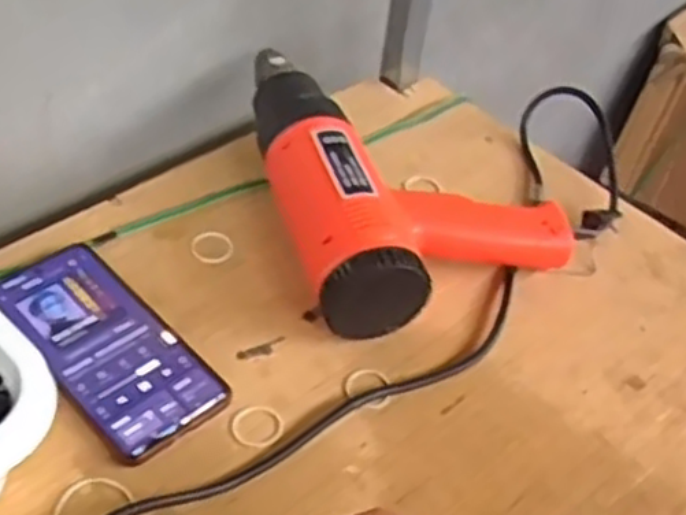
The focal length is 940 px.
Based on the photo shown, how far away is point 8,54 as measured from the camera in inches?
25.33

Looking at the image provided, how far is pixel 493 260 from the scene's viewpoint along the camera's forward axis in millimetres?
657

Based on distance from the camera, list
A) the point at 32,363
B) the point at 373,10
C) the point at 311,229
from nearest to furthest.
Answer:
the point at 32,363 → the point at 311,229 → the point at 373,10

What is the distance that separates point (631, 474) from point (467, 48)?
666 millimetres

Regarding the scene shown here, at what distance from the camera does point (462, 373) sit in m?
0.604

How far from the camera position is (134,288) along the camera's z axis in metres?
0.627

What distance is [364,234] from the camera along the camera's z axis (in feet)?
1.882

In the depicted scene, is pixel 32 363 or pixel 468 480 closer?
pixel 32 363

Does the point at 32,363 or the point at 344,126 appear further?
the point at 344,126

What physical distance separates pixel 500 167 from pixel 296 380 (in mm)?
281

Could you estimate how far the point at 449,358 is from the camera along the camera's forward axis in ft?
1.996

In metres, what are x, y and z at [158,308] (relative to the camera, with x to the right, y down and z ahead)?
(-0.121, 0.034, 0.617)

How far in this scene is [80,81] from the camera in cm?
69.3

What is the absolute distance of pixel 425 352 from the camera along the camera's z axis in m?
0.607

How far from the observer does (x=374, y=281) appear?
1.882 ft

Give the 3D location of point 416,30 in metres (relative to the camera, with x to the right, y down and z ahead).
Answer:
(0.063, -0.193, 0.807)

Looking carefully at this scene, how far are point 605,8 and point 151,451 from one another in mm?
975

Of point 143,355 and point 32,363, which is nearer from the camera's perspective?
point 32,363

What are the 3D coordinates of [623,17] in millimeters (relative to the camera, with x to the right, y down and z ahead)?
(391, -334, 1322)

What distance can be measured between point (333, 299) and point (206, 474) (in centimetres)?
13.0

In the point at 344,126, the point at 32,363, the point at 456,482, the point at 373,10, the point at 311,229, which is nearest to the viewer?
the point at 32,363

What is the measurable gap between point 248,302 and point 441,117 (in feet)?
0.833

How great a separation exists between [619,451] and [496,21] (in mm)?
640
